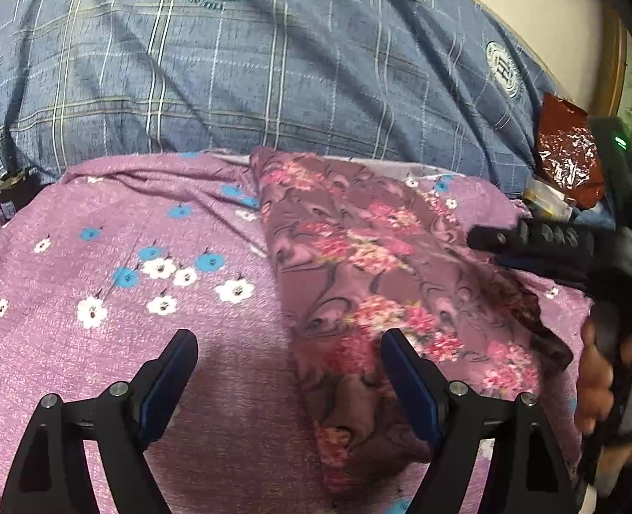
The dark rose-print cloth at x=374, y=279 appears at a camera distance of 15.3 centimetres.
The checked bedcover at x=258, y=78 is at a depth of 27.1 centimetres.
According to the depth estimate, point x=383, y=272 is 15.8 centimetres from the camera.
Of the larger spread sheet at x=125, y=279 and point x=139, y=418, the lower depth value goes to point x=139, y=418.
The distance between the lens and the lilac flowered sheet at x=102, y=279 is 14.7 centimetres.
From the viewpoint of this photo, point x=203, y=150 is 28.4 centimetres away.
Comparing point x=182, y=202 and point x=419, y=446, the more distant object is point x=182, y=202.
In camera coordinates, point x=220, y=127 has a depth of 27.9 centimetres.
